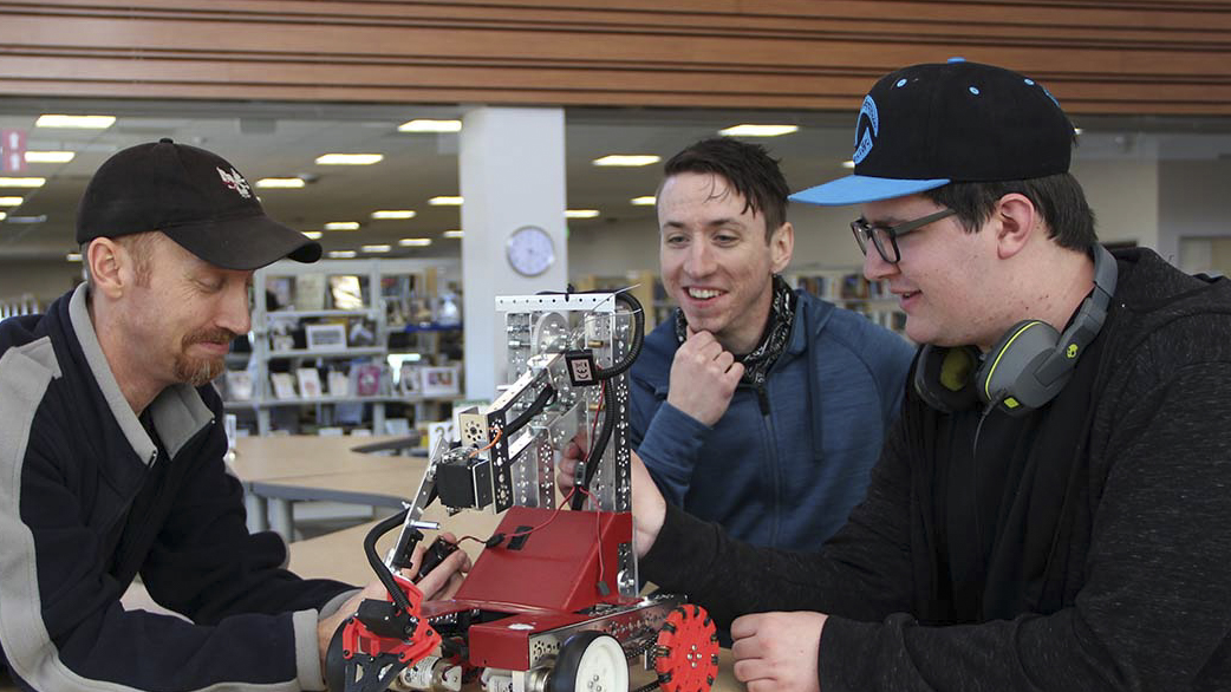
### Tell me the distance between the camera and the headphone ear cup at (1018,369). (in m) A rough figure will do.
2.0 meters.

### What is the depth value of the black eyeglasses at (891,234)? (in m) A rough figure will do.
2.0 meters.

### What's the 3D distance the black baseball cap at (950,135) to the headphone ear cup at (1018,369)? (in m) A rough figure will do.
0.2 meters.

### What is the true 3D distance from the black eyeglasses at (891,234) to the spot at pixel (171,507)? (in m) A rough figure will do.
0.9 meters.

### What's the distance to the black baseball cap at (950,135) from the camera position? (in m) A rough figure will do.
2.0 meters.

